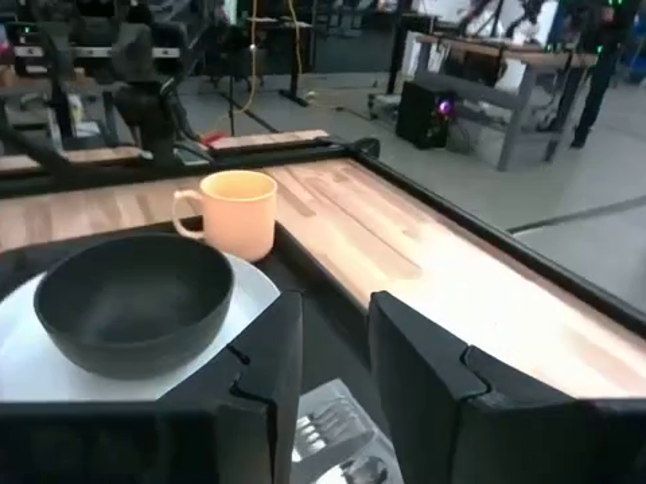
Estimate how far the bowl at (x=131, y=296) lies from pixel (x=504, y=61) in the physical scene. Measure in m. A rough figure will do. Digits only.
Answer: 3.5
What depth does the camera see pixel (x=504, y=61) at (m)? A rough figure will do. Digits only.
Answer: 3.2
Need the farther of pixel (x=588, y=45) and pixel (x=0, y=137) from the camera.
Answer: pixel (x=588, y=45)
